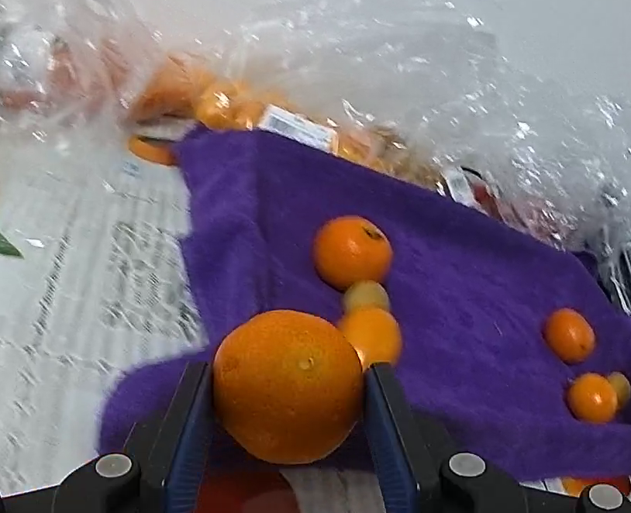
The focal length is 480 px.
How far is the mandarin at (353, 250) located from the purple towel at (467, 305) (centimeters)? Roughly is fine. 12 cm
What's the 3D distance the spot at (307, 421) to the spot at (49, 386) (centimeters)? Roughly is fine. 10 cm
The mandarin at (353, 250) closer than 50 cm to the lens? yes
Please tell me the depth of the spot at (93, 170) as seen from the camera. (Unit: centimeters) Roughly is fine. 26 cm
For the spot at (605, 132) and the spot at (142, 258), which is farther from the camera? the spot at (605, 132)
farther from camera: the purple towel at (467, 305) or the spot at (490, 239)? the spot at (490, 239)
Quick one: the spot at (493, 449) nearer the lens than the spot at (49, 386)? no
